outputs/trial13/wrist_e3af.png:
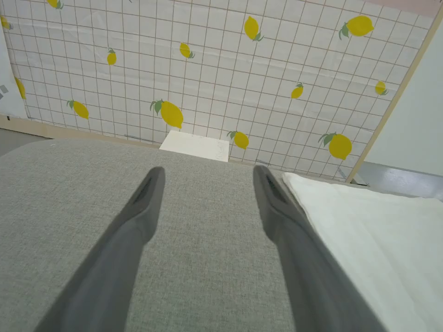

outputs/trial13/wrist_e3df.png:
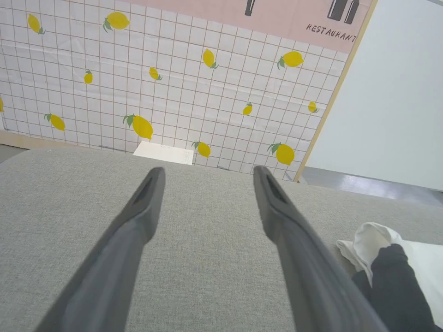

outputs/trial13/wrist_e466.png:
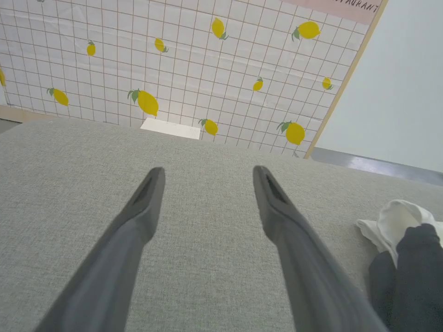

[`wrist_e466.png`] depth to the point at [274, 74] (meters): 0.82
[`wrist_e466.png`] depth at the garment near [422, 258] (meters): 0.21
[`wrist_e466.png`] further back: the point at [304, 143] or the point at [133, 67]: point at [304, 143]
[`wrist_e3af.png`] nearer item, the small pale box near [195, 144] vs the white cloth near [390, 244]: white cloth
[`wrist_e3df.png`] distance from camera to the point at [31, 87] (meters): 0.78
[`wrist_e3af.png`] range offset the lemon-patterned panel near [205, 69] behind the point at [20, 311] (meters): 0.59
